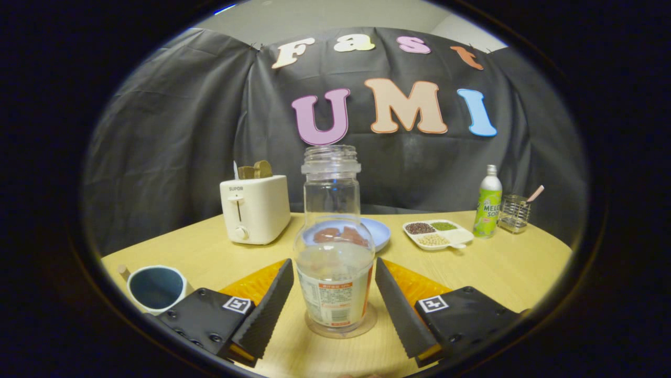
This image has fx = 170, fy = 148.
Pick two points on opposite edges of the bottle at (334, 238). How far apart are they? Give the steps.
True size: about 5.6 cm
Edges: (295, 240), (372, 237)
Size in pixels = sqrt((372 - 295)^2 + (240 - 237)^2) = 77 px
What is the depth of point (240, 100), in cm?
81.8
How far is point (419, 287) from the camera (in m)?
0.09
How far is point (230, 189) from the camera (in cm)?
34.3
